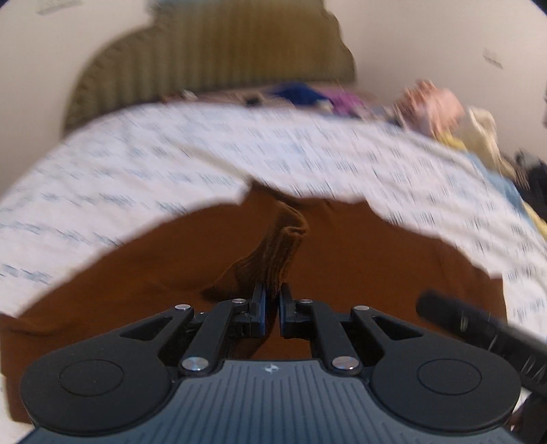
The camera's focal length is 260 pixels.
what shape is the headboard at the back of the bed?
it's a wide panel with a mostly flat top and curved, sloping sides.
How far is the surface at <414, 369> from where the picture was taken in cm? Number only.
5.0
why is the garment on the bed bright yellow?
it isn't yellow, the garment on the bed is dark brown.
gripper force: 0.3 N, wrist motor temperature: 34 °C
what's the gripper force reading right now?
0.3 N
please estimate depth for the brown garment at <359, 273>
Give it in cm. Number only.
23.5
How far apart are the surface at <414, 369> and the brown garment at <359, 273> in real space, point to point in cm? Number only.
19.2
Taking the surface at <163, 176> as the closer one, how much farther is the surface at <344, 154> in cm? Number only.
11.7
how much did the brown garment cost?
can't tell from a photo
